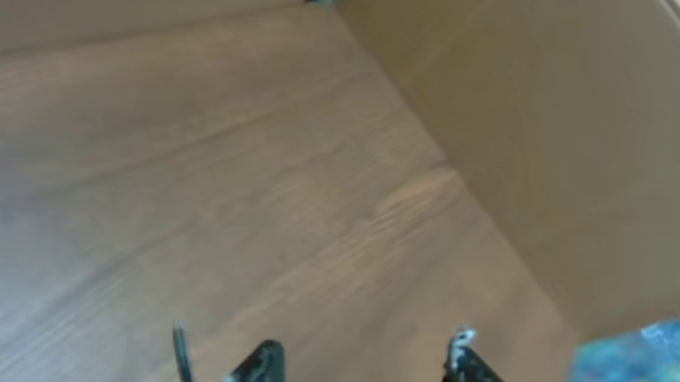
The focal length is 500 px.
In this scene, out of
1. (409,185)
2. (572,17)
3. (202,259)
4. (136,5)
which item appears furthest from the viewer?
(409,185)

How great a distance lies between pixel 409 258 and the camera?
763 mm

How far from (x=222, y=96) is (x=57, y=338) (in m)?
0.370

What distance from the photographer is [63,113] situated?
57.2 cm

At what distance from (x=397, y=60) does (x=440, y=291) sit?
1.415 ft

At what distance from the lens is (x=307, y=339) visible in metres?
0.606

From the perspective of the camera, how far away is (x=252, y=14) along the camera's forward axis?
2.697 ft

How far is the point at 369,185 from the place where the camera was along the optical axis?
789mm

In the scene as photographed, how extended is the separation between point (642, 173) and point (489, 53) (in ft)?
1.009

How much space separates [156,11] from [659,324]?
923 millimetres

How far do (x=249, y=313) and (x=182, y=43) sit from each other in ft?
1.272

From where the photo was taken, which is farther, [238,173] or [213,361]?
[238,173]

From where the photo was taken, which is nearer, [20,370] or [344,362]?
[20,370]

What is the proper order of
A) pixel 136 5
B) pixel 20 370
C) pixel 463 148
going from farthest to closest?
pixel 463 148 → pixel 136 5 → pixel 20 370

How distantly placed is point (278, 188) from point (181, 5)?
28.0cm

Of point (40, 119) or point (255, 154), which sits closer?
point (40, 119)

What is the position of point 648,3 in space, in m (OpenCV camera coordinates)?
(0.427, -0.260, 0.662)

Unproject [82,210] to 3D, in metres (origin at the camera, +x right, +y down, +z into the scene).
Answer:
(-0.265, 0.020, 0.534)

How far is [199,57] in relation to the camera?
719 millimetres

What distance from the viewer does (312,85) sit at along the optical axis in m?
0.824

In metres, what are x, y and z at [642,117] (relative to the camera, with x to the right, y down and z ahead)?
(0.452, -0.109, 0.717)

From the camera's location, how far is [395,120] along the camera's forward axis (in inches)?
35.70

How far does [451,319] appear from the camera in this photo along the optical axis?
2.467 feet
